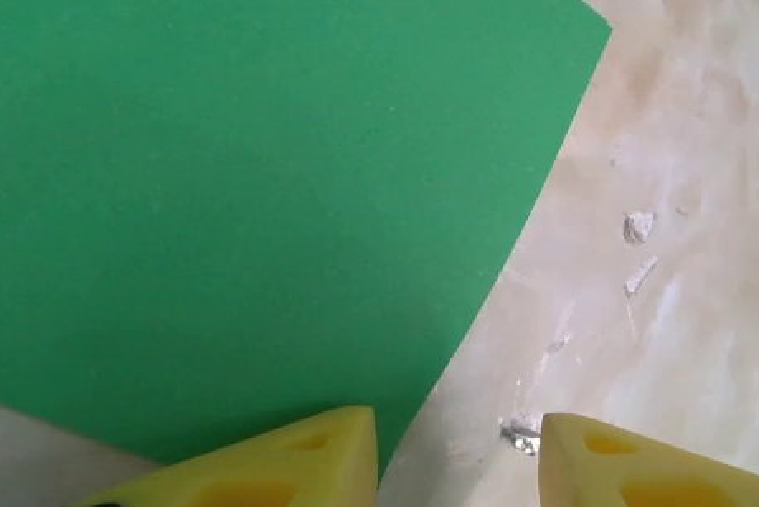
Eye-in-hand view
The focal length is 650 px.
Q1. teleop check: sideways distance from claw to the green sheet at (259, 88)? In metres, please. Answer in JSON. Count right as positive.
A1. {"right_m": -0.028}

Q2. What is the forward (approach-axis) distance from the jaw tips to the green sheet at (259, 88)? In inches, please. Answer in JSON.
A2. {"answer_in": 0.8}

